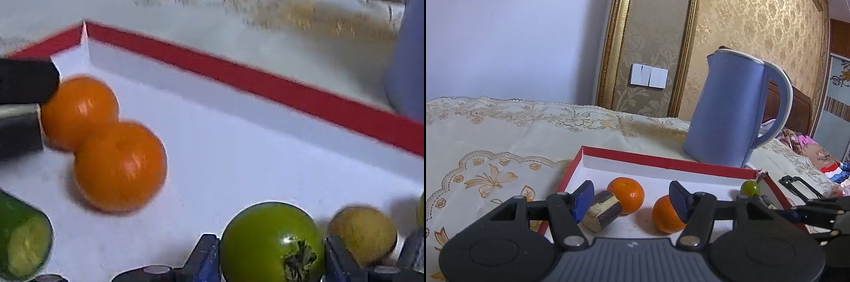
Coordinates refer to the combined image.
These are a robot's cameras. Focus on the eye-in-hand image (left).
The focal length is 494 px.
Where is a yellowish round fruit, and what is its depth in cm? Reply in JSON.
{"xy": [362, 232], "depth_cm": 20.0}
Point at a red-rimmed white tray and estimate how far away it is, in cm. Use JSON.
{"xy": [316, 96], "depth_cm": 27.7}
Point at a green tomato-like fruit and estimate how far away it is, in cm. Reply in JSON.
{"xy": [271, 254], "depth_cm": 12.6}
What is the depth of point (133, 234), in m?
0.216
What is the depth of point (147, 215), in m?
0.227
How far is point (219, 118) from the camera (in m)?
0.300
